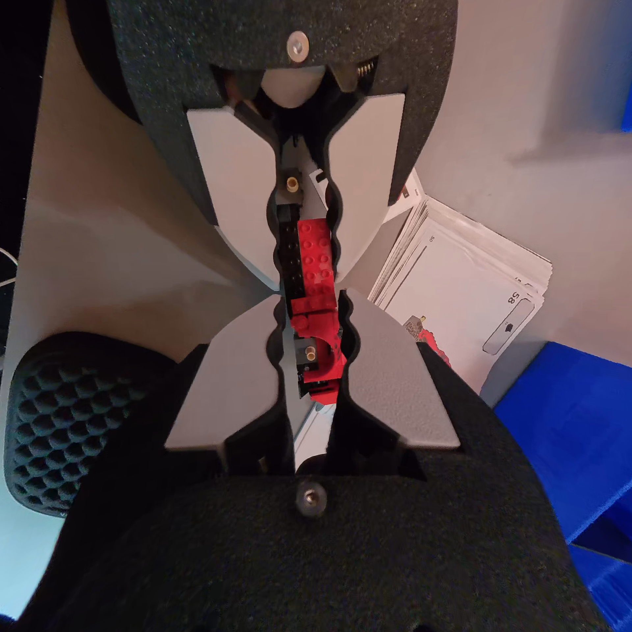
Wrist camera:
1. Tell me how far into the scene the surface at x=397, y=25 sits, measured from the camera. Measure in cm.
It's roughly 7 cm from the lens.
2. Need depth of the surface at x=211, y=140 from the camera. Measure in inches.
That's 3 in.
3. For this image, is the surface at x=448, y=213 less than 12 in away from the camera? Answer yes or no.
Yes.
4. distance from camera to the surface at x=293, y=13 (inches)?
Around 3 in.
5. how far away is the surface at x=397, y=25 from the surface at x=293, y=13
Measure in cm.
It comes to 3 cm.
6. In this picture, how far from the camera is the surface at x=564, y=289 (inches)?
The surface at x=564, y=289 sits about 9 in away.
